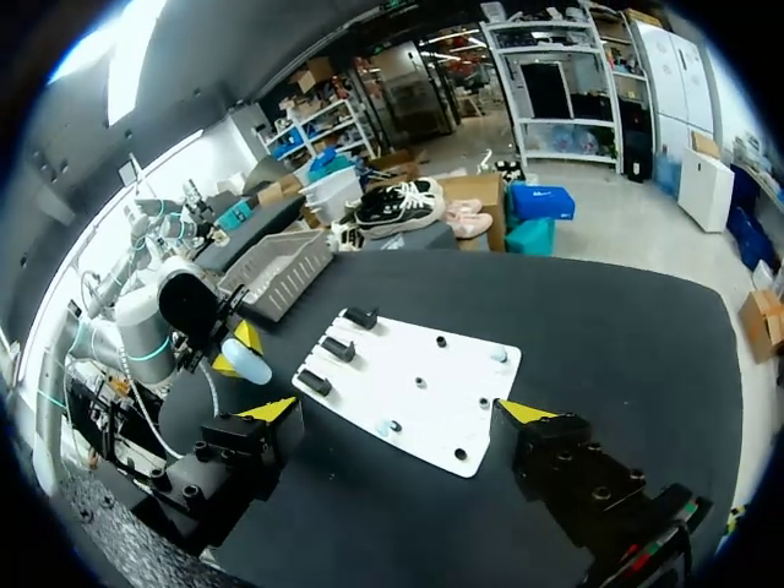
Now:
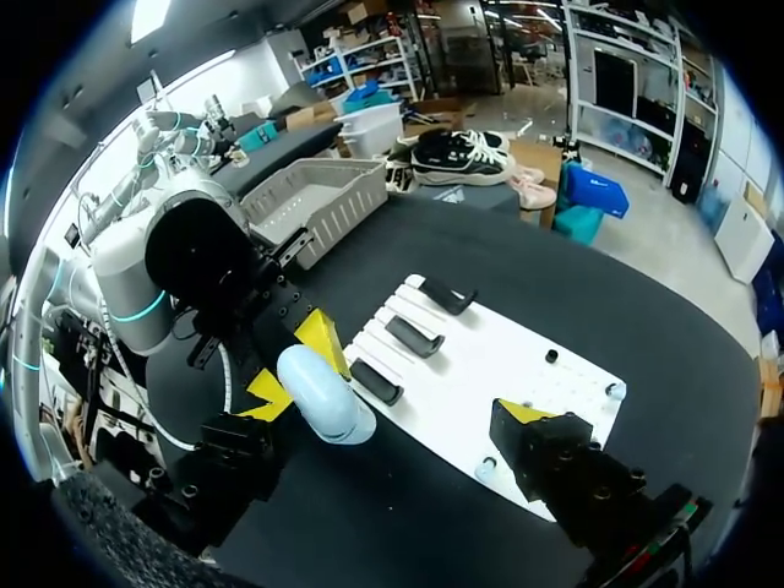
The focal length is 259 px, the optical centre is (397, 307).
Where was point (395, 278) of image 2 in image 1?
[333, 314]
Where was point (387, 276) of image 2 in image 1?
[328, 314]
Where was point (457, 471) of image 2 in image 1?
[375, 439]
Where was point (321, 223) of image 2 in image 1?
[281, 285]
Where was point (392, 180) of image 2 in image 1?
[347, 241]
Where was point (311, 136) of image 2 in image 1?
[278, 212]
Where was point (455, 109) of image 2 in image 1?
[408, 160]
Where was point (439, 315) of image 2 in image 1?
[358, 332]
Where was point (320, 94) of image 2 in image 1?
[287, 166]
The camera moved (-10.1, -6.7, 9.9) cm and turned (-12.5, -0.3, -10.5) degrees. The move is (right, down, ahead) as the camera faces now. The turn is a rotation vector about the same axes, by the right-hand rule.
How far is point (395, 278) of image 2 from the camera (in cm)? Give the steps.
Same point in image 1: (333, 314)
Lens distortion: small
Without the rotation = (333, 314) rotated by (12.5, 0.3, 10.5) degrees = (338, 245)
Shift in x = 338 - 395 = -57 px
Pixels from centre = 338 - 397 = -59 px
Depth = (focal length * move right - pixels from centre * move ahead) / shift = (259 * (-10.1) - (-59) * 9.9) / (-57) = (-2615.9 - (-584.1)) / (-57) = -2031.8 / (-57) = 35.6 cm
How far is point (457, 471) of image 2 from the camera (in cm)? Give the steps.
Same point in image 1: (375, 439)
Lens distortion: too large to triangulate
Depth: about 20.1 cm
